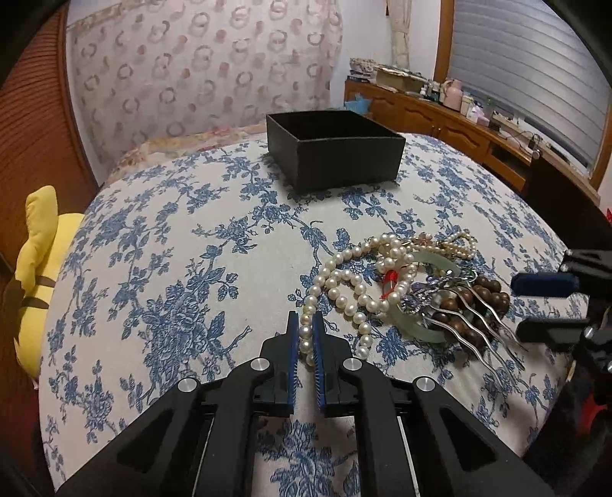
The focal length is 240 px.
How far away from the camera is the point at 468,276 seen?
151 millimetres

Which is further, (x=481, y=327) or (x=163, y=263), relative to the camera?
(x=163, y=263)

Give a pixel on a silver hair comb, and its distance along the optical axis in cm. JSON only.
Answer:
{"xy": [474, 325], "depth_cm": 12.0}

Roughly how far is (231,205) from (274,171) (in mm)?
78

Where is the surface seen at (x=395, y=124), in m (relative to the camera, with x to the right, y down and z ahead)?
(0.691, -1.046, 1.504)

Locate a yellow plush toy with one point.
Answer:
(38, 264)

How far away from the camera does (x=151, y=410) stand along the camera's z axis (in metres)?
0.050

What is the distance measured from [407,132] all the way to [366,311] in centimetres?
175.8

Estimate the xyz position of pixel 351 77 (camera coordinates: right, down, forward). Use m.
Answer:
(0.442, -1.755, 1.730)

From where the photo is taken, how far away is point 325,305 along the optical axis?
0.484 ft

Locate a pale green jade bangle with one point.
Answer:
(428,333)

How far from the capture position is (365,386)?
0.067 meters

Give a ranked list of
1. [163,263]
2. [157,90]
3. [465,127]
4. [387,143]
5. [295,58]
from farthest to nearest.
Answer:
1. [295,58]
2. [157,90]
3. [465,127]
4. [387,143]
5. [163,263]

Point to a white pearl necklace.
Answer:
[344, 283]

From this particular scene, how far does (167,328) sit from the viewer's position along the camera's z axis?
0.130 m

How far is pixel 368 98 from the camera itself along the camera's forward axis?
162.7 cm

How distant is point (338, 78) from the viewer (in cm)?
175.0

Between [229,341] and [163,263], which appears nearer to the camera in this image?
[229,341]

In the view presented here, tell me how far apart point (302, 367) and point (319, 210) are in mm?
142

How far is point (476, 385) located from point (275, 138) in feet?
1.006

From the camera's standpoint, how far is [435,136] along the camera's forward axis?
4.020ft

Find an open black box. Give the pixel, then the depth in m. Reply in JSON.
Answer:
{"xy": [332, 149], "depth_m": 0.205}
